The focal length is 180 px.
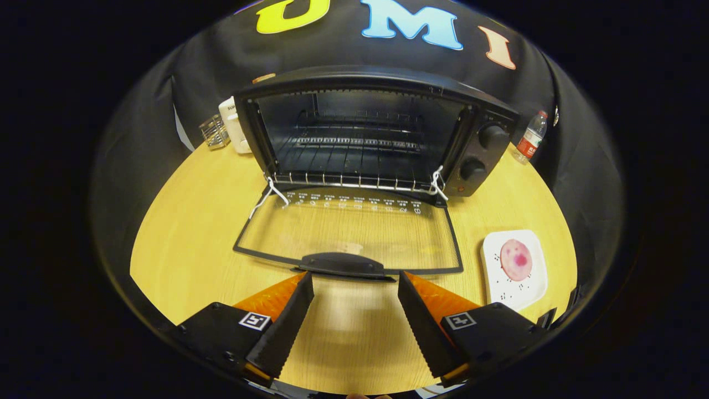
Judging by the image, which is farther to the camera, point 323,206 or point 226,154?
point 226,154

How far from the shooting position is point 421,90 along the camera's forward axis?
4.93 inches

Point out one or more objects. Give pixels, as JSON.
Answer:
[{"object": "small wire basket", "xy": [214, 132]}, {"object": "white square plate", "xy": [512, 288]}, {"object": "round wooden table", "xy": [182, 233]}, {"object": "wire rack", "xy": [354, 147]}, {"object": "dark handle", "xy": [343, 264]}, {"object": "pink round slice", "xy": [516, 259]}]

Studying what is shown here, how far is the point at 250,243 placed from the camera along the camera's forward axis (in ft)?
0.680

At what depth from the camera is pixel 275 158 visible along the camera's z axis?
219 millimetres

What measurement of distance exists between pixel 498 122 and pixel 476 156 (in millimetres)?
62

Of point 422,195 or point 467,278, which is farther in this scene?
point 422,195

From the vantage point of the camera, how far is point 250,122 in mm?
157

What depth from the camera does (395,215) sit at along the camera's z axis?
0.811 ft

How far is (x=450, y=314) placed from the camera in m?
0.069

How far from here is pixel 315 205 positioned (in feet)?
0.845

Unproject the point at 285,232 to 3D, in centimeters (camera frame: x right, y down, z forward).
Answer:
(-10.0, 4.7, 22.4)

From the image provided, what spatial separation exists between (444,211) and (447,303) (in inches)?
7.61

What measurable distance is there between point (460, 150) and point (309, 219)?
224 mm

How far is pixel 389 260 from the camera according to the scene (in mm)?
198

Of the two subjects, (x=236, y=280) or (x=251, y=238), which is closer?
(x=236, y=280)

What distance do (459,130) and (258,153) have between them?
0.818ft

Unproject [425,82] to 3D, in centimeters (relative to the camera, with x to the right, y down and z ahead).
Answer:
(6.0, -12.5, 11.8)
